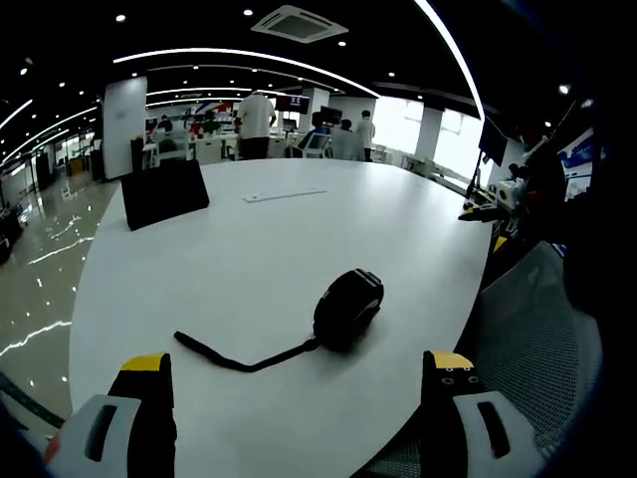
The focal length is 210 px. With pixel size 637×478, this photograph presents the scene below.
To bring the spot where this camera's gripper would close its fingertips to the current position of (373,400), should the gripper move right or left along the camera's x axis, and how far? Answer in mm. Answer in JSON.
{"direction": "right", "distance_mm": 68}

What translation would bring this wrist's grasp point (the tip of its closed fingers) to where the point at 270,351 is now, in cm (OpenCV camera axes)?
(-4.8, 5.5, 10.9)

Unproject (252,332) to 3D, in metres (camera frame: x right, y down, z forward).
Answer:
(-0.069, 0.098, 0.243)

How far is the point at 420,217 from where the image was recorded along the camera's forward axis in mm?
637

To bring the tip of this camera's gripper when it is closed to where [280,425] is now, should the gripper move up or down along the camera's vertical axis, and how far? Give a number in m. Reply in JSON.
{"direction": "down", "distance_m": 0.109}

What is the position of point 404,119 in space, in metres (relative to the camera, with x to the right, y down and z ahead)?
(2.844, -3.923, 4.885)

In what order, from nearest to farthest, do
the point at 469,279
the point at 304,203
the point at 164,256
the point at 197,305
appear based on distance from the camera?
the point at 197,305
the point at 164,256
the point at 469,279
the point at 304,203

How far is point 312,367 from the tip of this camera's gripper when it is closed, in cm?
12.1

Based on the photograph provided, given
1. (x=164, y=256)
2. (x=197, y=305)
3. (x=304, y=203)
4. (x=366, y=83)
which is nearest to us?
(x=197, y=305)

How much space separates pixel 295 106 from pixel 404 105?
11.062 feet

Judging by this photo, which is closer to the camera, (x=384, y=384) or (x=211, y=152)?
(x=384, y=384)

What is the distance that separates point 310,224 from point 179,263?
29.4 cm

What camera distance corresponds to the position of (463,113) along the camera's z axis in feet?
11.53

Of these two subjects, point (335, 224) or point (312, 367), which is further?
point (335, 224)

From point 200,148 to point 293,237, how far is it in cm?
371.0

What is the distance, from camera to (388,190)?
84.3 centimetres

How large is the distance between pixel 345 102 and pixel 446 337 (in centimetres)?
793.6

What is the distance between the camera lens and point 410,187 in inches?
38.86

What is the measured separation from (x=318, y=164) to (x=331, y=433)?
3.742 feet

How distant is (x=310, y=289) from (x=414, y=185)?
41.67 inches

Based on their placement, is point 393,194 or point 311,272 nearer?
point 311,272

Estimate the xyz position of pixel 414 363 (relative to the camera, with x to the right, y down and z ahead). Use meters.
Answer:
(0.136, 0.143, 0.220)

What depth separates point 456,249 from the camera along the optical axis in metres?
0.49

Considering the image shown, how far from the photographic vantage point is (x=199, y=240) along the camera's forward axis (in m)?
0.39

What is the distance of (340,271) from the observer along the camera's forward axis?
36.1cm

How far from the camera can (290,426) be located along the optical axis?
0.505 ft

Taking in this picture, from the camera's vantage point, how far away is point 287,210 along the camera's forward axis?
538 millimetres
